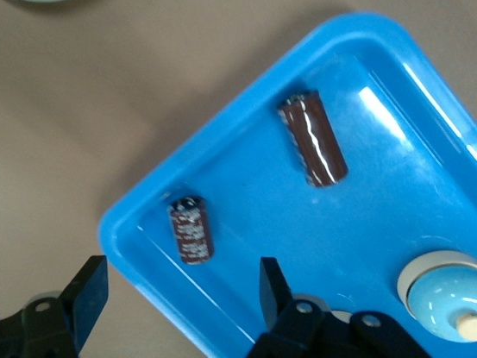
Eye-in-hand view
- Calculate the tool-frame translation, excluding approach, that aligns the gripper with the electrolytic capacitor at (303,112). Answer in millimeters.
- 73 mm right, 84 mm up.
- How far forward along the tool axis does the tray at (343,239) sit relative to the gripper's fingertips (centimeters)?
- 10.0 cm.
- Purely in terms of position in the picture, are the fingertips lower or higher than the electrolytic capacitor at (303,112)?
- Lower.
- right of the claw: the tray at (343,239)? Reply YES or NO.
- YES.
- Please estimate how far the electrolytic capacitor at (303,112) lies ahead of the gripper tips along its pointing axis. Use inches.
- 2.2 in.
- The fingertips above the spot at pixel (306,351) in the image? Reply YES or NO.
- YES.
